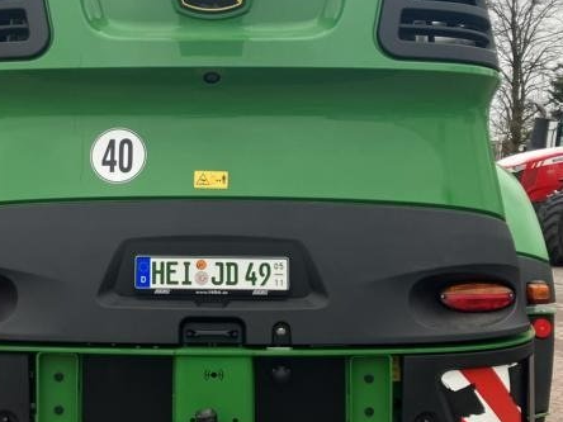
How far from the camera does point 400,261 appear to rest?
2.74 meters

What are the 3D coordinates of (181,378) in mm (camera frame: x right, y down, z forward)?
(-256, 426, 2686)

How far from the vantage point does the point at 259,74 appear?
2.82 metres

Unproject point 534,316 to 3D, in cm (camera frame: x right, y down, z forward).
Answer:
(76, 31, 327)

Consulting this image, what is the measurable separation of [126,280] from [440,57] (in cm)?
105

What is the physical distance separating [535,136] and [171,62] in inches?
661

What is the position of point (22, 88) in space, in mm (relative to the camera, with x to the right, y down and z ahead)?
(-713, -337, 2798)

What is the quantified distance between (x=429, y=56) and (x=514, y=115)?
4262 cm

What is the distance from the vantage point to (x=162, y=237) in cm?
271

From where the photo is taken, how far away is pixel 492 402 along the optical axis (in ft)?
9.32

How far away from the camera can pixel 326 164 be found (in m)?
2.83

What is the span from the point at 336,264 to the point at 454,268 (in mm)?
307

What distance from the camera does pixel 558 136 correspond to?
60.3 feet

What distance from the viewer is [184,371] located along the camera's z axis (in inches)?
106

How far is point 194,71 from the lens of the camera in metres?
2.79

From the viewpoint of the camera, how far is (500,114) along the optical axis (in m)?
44.2

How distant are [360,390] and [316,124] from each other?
2.34ft

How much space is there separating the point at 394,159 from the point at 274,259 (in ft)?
1.43
